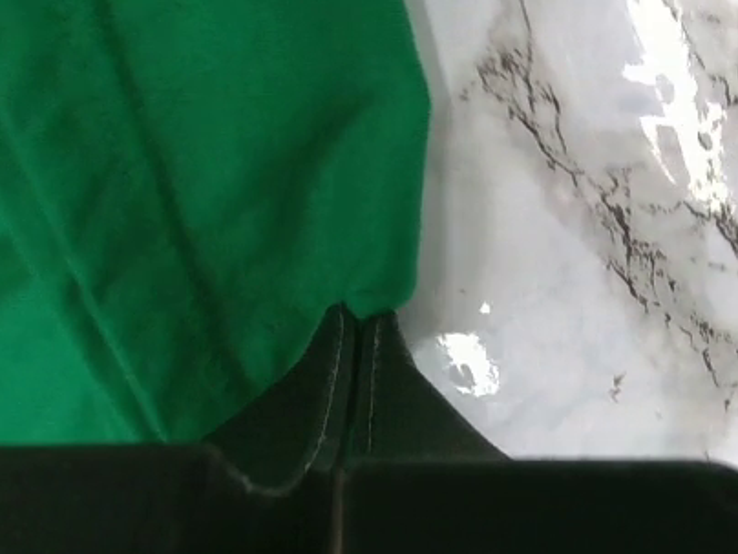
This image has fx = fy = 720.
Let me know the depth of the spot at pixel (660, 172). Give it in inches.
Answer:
5.8 in
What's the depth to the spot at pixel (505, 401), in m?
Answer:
0.171 m
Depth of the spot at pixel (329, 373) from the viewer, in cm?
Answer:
10.7 cm
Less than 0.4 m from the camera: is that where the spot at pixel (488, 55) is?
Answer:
yep
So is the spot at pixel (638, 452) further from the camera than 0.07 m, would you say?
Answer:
yep
